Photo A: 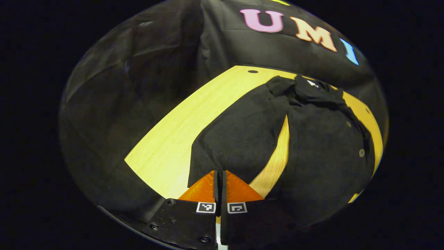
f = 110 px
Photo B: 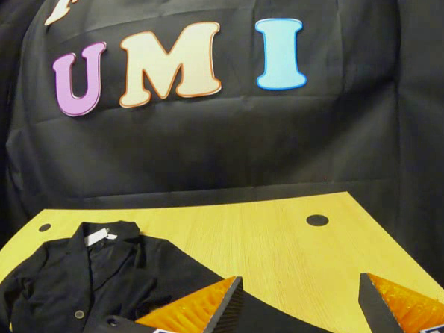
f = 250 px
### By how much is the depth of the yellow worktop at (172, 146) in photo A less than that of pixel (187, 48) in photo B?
0.633 m

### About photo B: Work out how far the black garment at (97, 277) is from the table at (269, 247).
0.336 m

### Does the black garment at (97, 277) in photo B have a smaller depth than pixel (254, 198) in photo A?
Nope

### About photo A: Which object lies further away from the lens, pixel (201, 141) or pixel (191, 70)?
Pixel (191, 70)

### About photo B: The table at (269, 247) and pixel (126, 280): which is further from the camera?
The table at (269, 247)

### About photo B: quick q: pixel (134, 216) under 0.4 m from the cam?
Nope

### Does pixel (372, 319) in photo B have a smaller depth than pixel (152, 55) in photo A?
Yep

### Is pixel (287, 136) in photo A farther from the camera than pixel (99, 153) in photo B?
Nope

